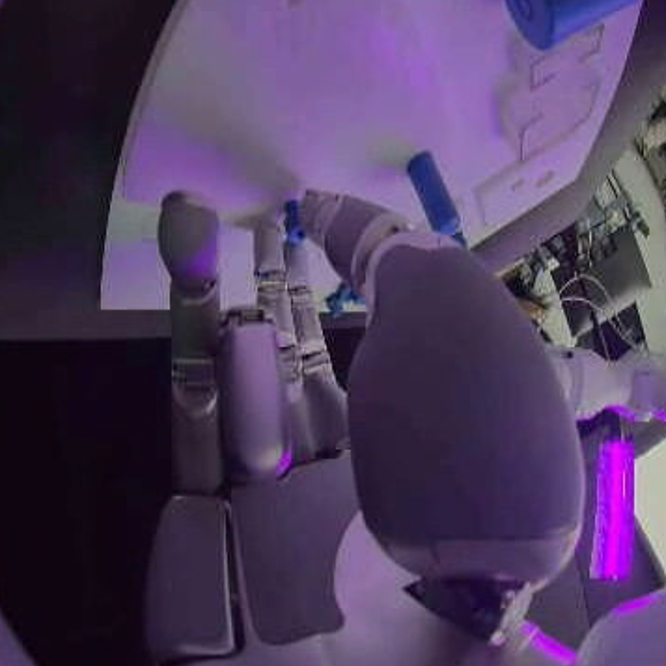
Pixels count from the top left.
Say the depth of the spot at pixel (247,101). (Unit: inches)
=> 3.0 inches
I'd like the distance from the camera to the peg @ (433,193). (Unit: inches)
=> 4.4 inches
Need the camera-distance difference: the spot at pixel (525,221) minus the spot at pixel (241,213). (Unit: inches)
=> 7.2 inches
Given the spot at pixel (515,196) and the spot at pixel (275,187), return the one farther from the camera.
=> The spot at pixel (515,196)
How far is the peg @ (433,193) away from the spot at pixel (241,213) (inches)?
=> 4.1 inches
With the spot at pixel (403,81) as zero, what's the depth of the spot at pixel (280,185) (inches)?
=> 1.4 inches
